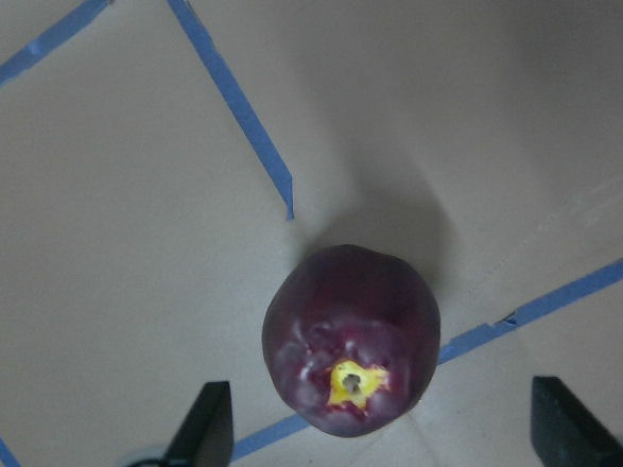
Would you say the dark maroon apple is less than 5cm from the gripper's fingertips? Answer yes or no.
=> yes
